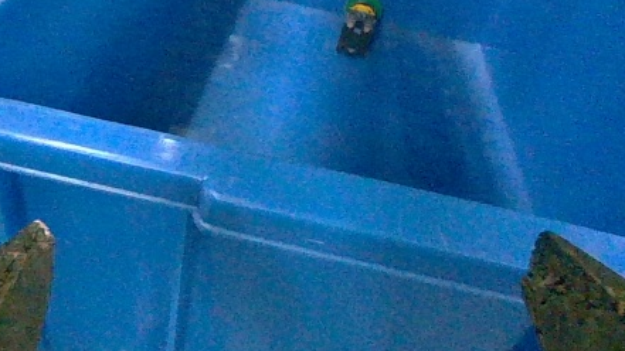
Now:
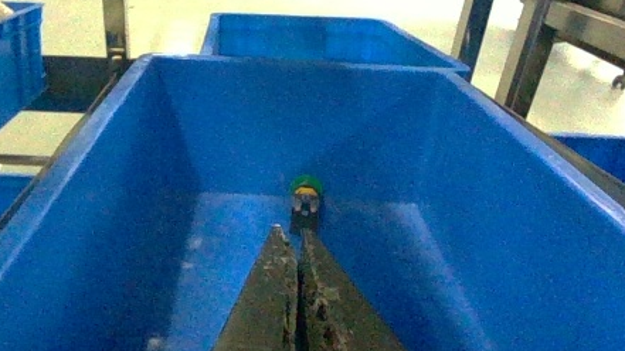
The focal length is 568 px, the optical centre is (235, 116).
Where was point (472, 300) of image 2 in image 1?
[518, 150]
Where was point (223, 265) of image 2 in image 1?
[259, 70]
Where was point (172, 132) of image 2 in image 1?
out of view
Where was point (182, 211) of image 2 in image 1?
[225, 11]
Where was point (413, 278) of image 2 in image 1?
[459, 118]
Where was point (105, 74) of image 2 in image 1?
out of view
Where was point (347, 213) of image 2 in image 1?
[403, 41]
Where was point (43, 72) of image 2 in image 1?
out of view
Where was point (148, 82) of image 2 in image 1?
out of view
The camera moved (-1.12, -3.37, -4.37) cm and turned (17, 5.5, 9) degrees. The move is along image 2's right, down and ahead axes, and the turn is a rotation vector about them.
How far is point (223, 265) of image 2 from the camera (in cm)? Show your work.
In image 1: (259, 70)
Lens distortion: small
Without the rotation = (259, 70) rotated by (-17, -5.5, -9) degrees = (210, 241)
Shift in y = 241 - 265 = -24 px
Pixels from centre = 241 - 116 = 125 px
Depth = (focal length × move down - pixels from centre × move ahead) / shift = (568 × (-3.37) - 125 × (-4.37)) / (-24) = (-1914.16 - (-546.25)) / (-24) = -1367.91 / (-24) = 57.0 cm
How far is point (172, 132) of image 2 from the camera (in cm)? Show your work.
In image 1: out of view, so can't triangulate
Depth by eye ≈ 67.1 cm
